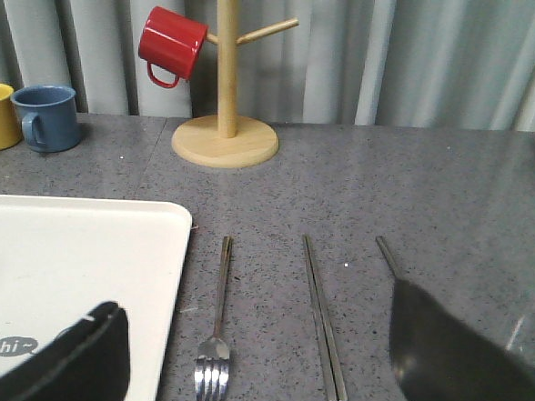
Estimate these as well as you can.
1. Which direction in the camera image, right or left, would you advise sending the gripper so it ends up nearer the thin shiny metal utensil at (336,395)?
Right.
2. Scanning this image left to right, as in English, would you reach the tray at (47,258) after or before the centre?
Before.
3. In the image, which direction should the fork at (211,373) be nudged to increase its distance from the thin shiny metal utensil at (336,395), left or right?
Left.
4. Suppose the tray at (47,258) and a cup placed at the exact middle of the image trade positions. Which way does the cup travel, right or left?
Left.
